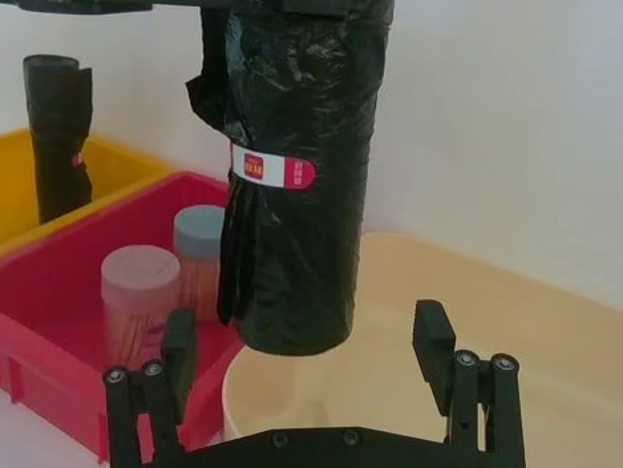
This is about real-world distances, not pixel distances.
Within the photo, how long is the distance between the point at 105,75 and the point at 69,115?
0.133m

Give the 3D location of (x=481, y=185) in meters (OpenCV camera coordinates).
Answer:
(0.115, -0.033, 0.363)

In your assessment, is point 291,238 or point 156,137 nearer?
point 291,238

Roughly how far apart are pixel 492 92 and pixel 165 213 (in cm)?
26.9

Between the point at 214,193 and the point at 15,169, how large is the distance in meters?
0.198

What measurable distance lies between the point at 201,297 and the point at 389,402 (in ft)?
0.479

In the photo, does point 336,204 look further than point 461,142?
No

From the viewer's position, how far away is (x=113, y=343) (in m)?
0.326

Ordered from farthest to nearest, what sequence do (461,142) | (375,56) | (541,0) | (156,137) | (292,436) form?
(156,137)
(461,142)
(541,0)
(375,56)
(292,436)

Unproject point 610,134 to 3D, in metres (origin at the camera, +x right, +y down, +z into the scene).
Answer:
(0.174, -0.058, 0.312)

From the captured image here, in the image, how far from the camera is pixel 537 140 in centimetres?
33.3

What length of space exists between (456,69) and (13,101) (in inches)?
20.13

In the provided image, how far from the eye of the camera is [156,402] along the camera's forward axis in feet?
0.447

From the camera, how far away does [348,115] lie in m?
0.147

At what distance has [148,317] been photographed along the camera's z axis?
310mm

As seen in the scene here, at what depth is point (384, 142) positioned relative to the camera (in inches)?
15.25

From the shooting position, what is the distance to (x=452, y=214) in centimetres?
38.2

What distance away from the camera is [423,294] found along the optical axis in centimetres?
39.3

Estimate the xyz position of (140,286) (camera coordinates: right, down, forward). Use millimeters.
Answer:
(-100, 31, 301)

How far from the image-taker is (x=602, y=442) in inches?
13.75

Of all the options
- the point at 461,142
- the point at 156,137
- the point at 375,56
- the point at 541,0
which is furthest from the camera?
the point at 156,137

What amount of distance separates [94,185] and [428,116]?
1.060ft

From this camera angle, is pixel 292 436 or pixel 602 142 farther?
pixel 602 142
